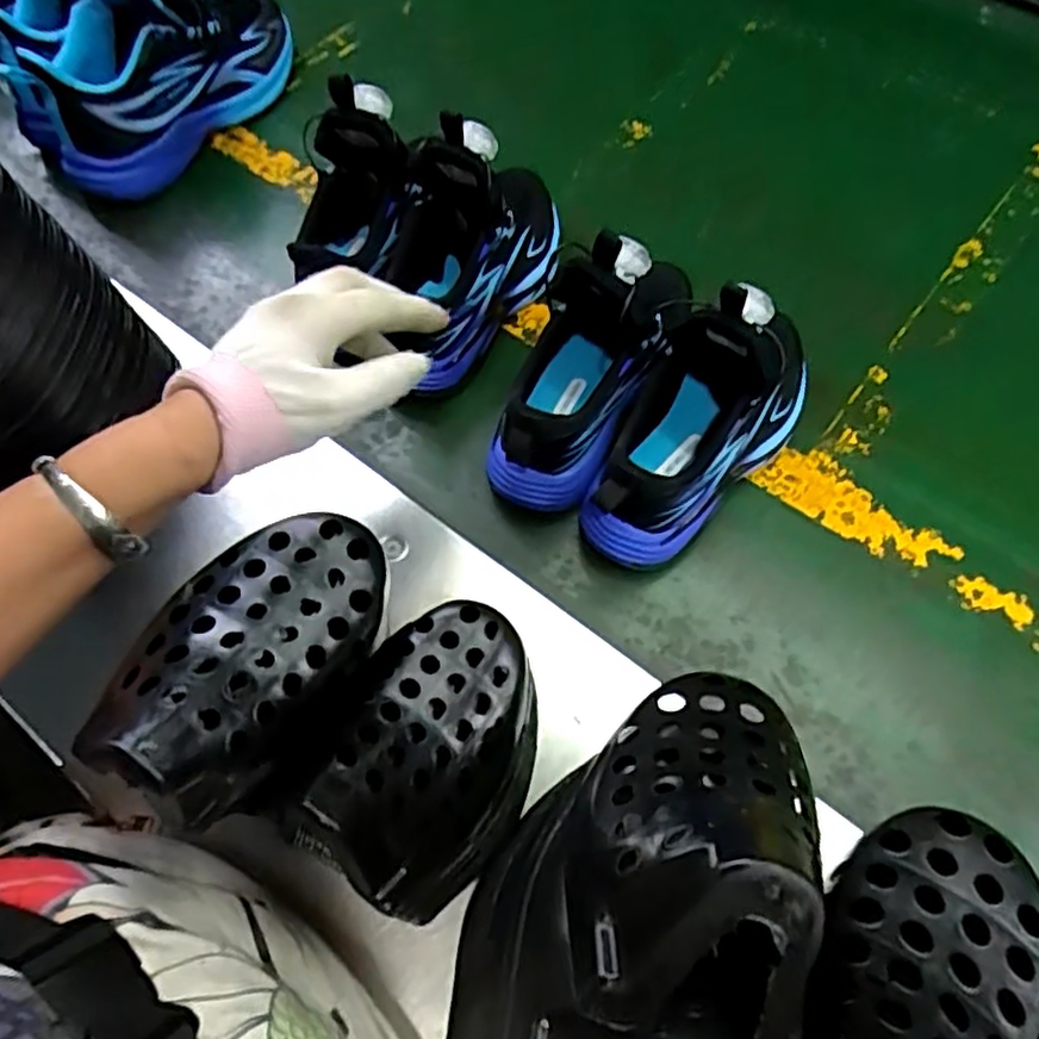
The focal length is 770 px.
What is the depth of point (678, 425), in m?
0.414
